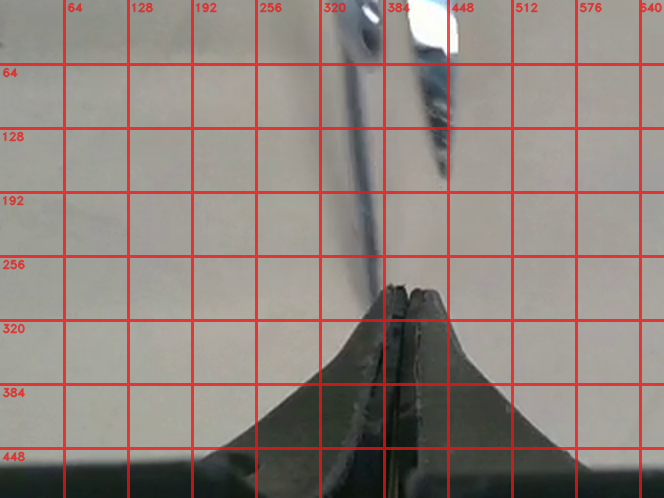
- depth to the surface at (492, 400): 91 mm
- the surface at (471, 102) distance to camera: 213 mm
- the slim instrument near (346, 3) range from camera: 192 mm
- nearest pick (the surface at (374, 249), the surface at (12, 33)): the surface at (12, 33)
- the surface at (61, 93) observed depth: 196 mm
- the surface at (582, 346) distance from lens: 276 mm
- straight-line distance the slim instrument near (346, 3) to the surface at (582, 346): 155 mm
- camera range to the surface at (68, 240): 221 mm
